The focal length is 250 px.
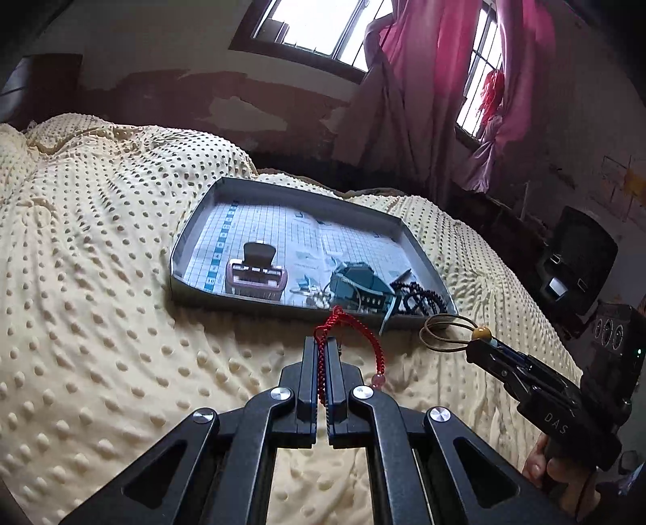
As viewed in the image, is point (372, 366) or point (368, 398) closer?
point (368, 398)

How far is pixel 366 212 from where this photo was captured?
0.447 m

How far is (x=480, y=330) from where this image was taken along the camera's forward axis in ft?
0.559

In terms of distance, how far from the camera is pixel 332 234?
1.287 feet

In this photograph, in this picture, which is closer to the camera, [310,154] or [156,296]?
[156,296]

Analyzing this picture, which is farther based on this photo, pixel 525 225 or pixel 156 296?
pixel 525 225

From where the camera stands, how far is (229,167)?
454 millimetres

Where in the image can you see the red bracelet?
(355,335)

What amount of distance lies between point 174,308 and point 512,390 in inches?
11.04

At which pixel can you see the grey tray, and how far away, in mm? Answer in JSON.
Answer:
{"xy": [182, 242], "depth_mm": 240}

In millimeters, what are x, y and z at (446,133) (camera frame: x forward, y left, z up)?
(929, -615, 712)

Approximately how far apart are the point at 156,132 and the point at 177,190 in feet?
1.053

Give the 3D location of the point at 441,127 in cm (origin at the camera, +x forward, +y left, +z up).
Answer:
(91.4, -58.6, 73.8)

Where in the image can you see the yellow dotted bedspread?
[101, 283]

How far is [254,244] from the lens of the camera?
0.797 feet

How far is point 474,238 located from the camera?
0.656 m

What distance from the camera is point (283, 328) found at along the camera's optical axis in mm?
231

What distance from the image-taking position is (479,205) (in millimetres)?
1096

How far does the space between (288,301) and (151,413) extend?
0.590 ft

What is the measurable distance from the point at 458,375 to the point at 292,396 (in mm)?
244
